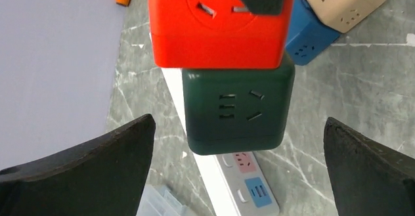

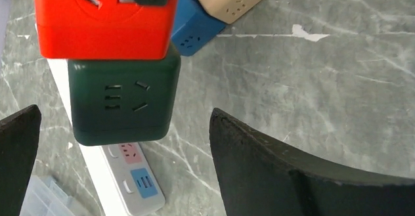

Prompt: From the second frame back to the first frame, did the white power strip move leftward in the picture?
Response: No

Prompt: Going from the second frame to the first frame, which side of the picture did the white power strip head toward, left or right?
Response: Right

